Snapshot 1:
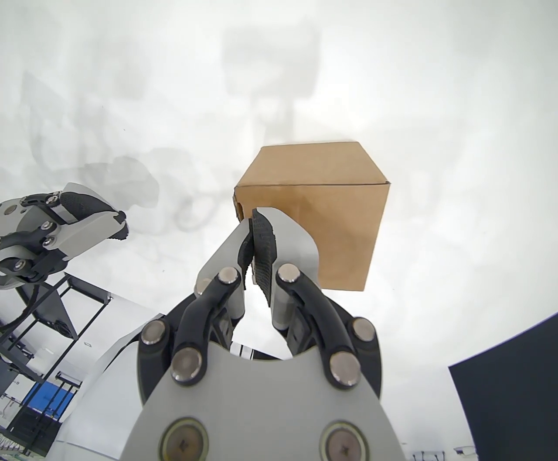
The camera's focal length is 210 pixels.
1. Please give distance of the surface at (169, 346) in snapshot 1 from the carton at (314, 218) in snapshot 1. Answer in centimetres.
8.7
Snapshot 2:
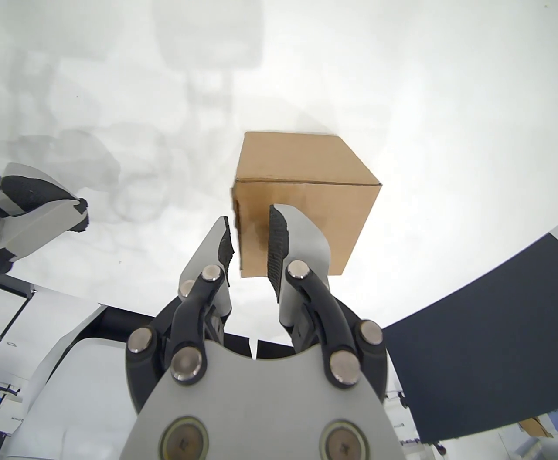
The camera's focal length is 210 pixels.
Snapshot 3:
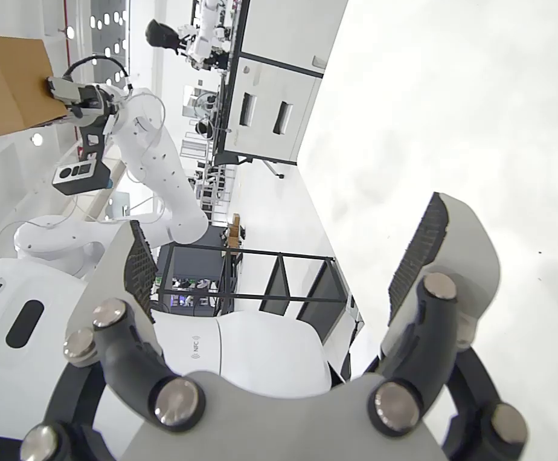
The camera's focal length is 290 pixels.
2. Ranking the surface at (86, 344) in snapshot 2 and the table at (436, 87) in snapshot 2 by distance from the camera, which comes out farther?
surface at (86, 344) in snapshot 2
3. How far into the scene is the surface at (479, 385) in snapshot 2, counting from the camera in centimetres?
60.0
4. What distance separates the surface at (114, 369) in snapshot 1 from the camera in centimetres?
39.0
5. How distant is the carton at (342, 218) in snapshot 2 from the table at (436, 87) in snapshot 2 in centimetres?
14.2
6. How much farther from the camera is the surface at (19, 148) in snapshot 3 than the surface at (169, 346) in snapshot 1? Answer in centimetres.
482.9
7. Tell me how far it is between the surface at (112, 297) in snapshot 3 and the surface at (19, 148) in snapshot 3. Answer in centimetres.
671.1
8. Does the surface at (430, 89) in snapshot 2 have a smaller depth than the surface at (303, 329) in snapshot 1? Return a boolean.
False
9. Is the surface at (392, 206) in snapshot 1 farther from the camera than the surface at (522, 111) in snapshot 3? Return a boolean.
False
